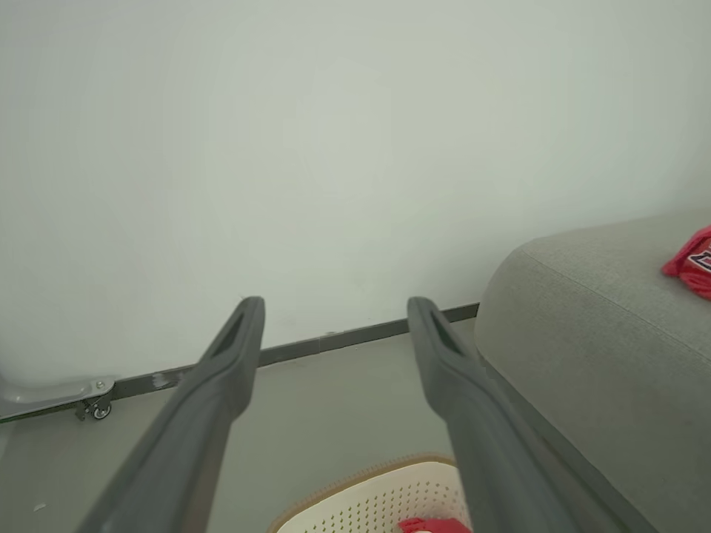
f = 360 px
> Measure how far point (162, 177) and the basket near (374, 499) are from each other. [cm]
61.6 centimetres
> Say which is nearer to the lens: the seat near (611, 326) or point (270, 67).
the seat near (611, 326)
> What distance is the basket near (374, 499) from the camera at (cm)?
46.0 centimetres
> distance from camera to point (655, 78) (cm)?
86.8 centimetres
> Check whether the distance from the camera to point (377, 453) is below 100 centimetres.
yes
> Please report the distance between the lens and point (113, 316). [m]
0.680 metres
